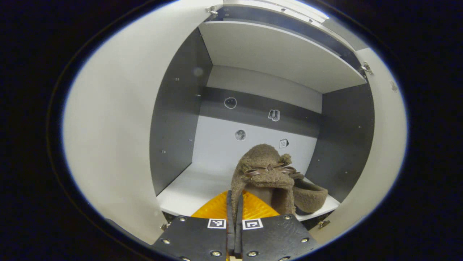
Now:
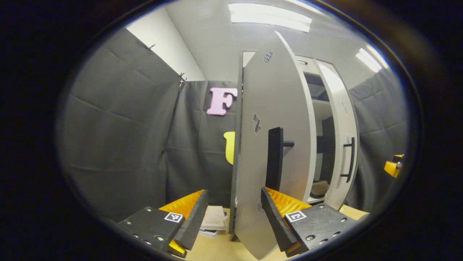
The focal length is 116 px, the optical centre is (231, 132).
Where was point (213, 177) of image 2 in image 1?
hidden
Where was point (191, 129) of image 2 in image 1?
hidden
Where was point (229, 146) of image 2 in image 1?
hidden
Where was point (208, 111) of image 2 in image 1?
hidden
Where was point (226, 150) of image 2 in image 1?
hidden
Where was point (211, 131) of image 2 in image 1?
hidden
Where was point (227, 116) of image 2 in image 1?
hidden
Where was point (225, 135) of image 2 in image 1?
hidden
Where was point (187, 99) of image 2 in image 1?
hidden
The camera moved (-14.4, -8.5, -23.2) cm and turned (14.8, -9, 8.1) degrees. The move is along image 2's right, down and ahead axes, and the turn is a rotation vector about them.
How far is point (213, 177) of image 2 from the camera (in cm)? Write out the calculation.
Same point in image 1: hidden, so can't triangulate
Depth ≈ 96.9 cm
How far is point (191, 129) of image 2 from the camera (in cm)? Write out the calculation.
Same point in image 1: hidden, so can't triangulate
Depth ≈ 107.8 cm
